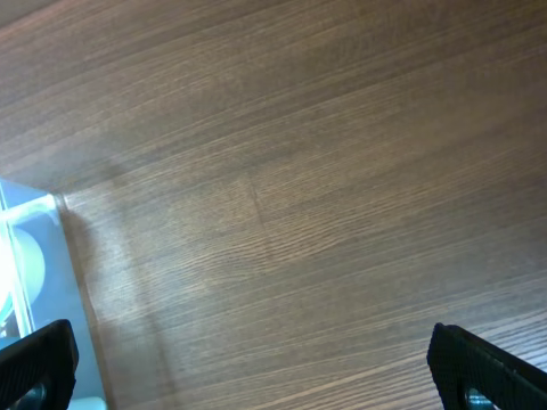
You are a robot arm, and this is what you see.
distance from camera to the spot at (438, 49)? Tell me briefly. Close to 37.6 cm.
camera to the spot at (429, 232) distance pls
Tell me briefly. It's about 35.8 cm away.
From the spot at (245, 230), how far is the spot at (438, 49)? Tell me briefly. Roughly 26.8 cm.
